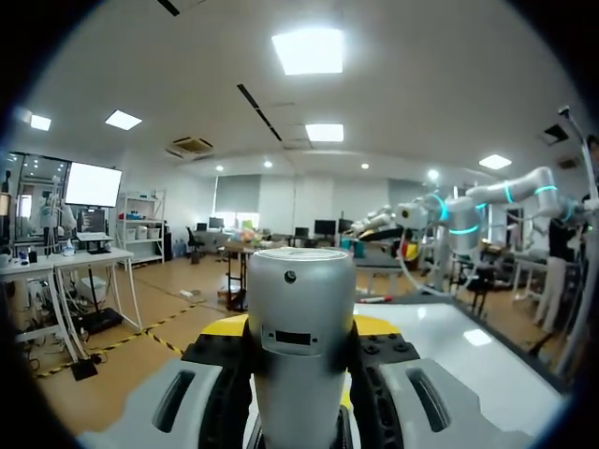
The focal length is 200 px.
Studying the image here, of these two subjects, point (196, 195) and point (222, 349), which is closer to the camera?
point (222, 349)

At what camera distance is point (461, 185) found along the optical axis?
439.4 cm

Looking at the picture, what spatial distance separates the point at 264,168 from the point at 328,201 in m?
1.836

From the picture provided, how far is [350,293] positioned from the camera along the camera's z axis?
8.3 centimetres

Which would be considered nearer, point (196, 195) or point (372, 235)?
point (372, 235)

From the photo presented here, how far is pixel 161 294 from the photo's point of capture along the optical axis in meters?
2.136

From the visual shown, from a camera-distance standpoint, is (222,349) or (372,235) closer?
(222,349)

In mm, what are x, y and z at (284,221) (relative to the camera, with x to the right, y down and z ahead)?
(-516, -264, 5048)

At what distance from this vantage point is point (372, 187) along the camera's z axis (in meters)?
4.848

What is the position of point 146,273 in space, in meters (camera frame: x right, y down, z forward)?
(-2.931, 0.782, 2.766)

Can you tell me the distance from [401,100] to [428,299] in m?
2.391

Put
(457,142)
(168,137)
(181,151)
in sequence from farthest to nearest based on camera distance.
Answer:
(181,151), (168,137), (457,142)

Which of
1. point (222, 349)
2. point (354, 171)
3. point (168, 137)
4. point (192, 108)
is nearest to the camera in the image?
point (222, 349)

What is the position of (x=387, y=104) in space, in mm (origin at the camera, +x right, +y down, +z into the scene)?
(1078, -1662, 2034)

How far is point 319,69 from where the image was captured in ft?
4.842

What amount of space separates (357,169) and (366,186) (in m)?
0.521

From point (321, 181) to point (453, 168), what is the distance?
345.5 centimetres

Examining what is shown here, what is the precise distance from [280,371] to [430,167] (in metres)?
5.091

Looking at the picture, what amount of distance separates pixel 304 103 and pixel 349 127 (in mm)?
928

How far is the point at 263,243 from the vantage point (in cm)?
245.1

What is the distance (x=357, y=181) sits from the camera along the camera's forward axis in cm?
488.6

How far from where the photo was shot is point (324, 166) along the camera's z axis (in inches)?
183.30

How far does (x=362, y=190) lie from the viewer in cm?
487.2
